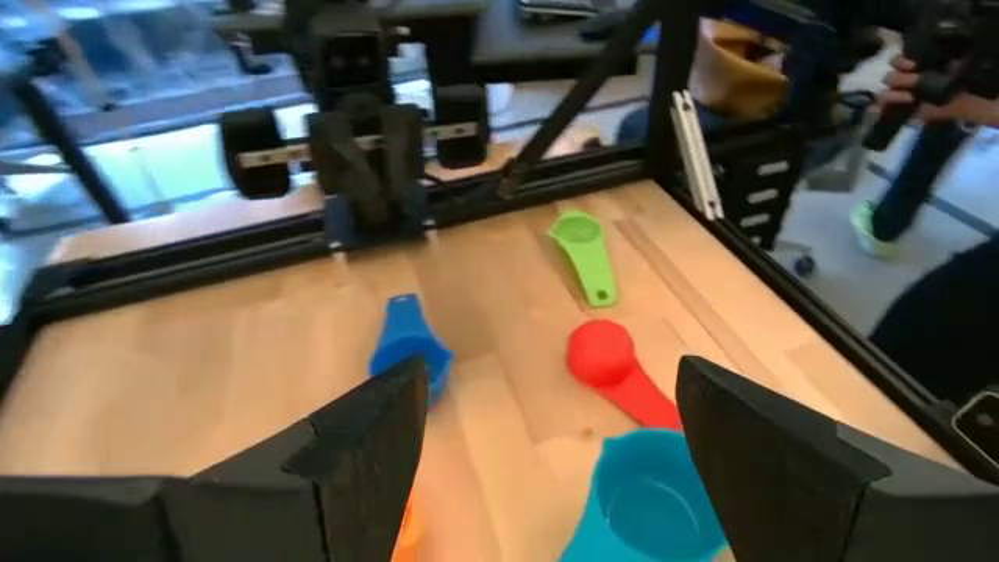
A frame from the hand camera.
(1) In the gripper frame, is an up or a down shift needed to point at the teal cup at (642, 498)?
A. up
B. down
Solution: B
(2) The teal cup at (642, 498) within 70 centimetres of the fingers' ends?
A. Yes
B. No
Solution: A
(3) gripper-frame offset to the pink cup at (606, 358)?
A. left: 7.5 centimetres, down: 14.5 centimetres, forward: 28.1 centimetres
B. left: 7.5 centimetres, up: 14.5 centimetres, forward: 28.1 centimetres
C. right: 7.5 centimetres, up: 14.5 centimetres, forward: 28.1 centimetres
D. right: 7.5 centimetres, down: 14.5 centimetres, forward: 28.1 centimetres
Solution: D
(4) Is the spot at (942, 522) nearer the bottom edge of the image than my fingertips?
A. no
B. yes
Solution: B
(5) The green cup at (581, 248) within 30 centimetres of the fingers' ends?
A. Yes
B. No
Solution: B
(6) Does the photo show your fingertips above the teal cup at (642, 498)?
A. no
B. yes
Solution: B
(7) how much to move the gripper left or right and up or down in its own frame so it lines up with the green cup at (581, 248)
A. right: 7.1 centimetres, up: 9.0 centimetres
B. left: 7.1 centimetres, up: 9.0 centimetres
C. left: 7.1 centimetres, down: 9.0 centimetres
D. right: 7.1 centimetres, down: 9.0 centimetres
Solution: D
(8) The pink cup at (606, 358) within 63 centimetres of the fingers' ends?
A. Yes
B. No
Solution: A
